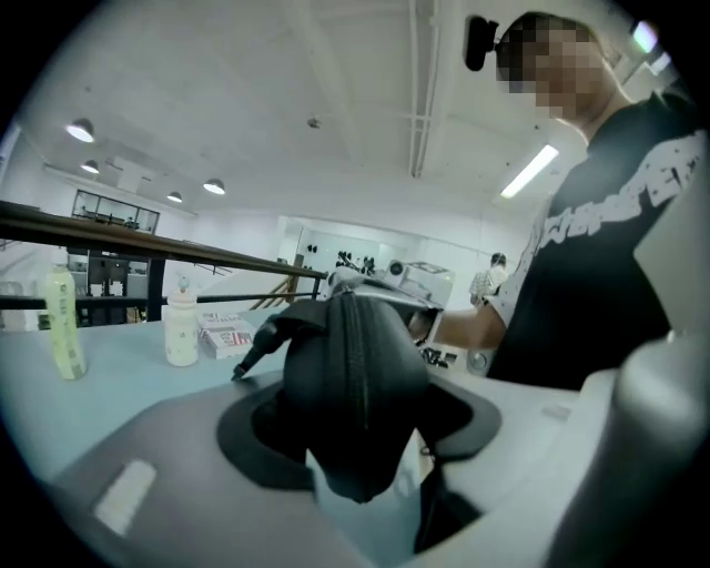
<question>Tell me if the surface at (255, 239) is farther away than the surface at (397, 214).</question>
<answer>Yes</answer>
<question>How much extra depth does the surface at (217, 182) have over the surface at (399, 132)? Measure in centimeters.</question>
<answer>Around 44 cm</answer>
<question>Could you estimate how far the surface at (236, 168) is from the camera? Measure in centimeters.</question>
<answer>Around 358 cm</answer>
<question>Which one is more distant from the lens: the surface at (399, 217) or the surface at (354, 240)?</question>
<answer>The surface at (354, 240)</answer>
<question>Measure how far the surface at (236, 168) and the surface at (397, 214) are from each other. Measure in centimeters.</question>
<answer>Around 474 cm</answer>
